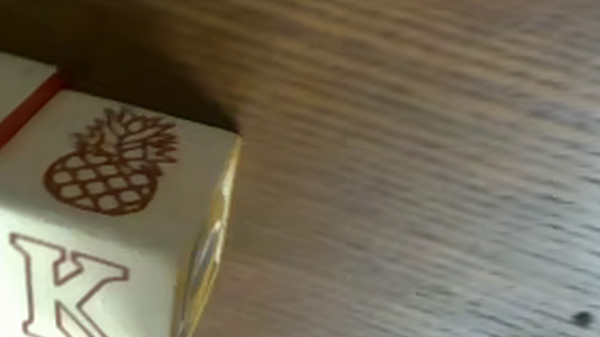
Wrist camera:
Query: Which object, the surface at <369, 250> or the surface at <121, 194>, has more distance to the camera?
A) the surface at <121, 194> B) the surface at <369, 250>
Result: B)
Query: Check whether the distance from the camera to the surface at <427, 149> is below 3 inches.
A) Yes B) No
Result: B)
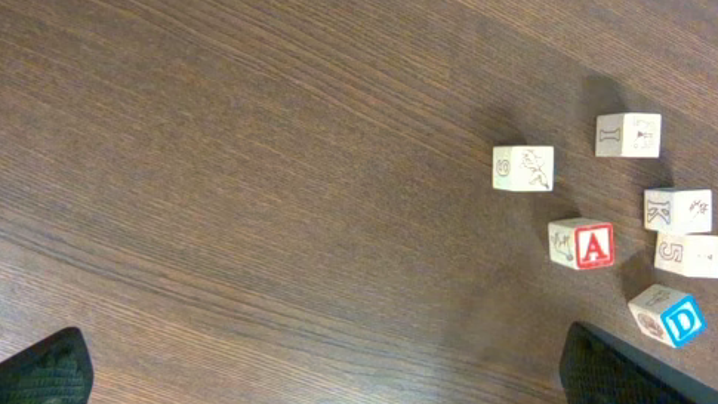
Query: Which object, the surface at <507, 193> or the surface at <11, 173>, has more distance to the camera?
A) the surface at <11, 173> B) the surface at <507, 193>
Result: B)
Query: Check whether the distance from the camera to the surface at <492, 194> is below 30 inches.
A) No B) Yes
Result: B)
